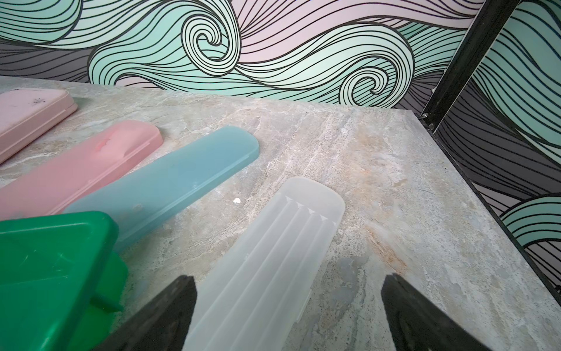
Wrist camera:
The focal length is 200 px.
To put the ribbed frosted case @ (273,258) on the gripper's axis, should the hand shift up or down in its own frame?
Down.

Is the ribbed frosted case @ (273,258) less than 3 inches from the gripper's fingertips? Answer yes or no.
No.

